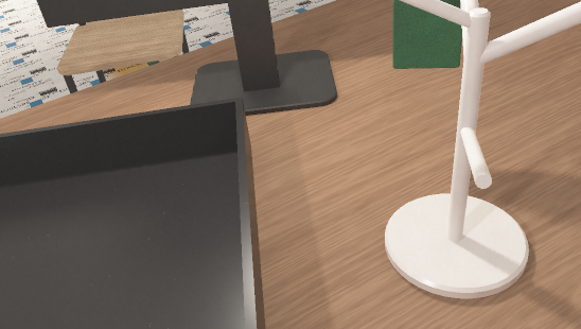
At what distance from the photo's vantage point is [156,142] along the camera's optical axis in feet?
2.226

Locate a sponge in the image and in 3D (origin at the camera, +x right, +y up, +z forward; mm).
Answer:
(423, 28), at (127, 130, 516)

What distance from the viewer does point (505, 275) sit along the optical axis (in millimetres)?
481

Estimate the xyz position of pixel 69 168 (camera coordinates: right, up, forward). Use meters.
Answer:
(-0.291, -0.005, 0.688)

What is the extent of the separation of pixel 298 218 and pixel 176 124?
0.666ft

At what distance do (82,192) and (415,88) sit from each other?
1.574ft

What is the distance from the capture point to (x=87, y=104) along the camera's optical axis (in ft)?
2.789

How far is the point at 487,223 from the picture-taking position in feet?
1.750

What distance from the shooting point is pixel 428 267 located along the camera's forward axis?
19.54 inches

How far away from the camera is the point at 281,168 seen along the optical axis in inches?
26.06

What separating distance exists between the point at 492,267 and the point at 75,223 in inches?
17.82

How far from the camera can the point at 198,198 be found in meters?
0.627

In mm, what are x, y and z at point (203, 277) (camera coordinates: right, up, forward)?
(-88, -113, 529)

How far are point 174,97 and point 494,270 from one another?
1.792ft

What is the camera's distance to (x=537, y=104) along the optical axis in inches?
28.04
